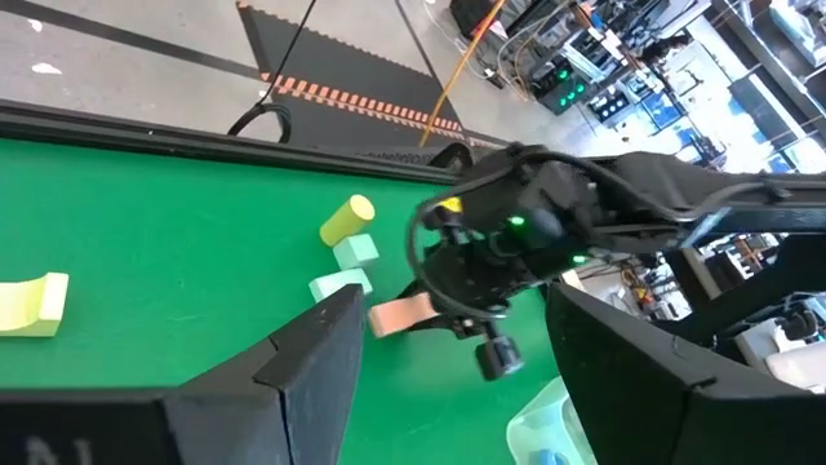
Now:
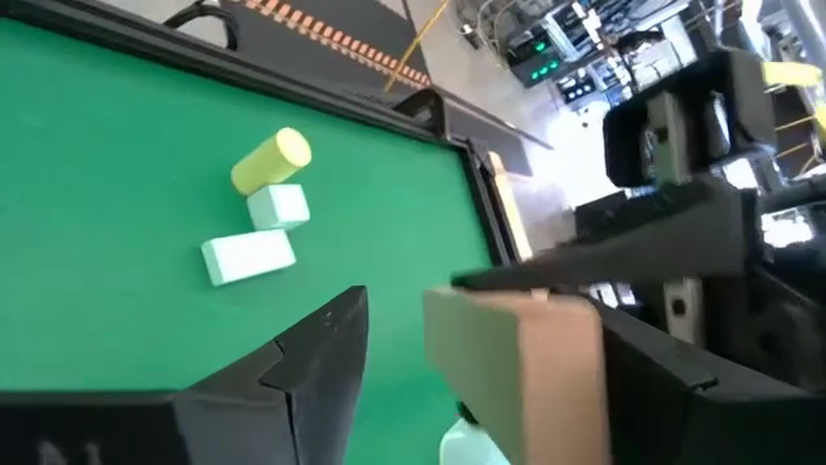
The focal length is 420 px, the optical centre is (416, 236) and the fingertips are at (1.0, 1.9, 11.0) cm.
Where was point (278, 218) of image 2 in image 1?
[356, 260]
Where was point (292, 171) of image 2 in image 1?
[362, 224]
